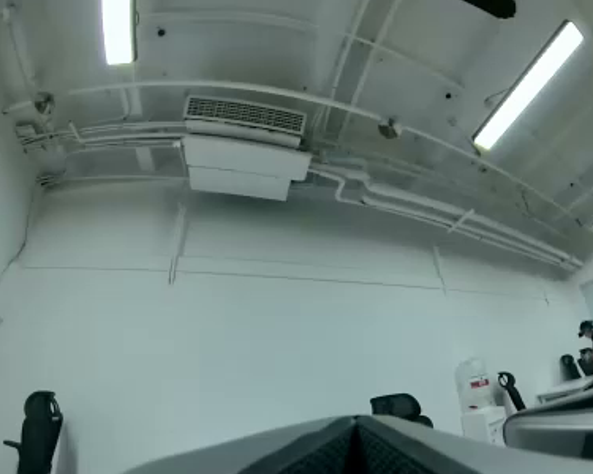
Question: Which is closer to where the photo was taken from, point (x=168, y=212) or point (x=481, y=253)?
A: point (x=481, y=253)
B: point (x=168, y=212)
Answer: B: point (x=168, y=212)

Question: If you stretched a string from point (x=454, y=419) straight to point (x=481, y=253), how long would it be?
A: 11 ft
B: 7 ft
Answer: B: 7 ft

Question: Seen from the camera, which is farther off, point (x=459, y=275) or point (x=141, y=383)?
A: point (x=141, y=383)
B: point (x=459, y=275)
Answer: B: point (x=459, y=275)

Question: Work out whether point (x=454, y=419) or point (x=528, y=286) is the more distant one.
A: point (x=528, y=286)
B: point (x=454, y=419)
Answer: A: point (x=528, y=286)

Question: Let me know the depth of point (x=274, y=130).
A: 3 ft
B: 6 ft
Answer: B: 6 ft

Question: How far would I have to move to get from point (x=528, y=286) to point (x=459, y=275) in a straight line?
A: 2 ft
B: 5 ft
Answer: B: 5 ft

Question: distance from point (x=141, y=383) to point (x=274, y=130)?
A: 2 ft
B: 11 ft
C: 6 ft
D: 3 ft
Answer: C: 6 ft

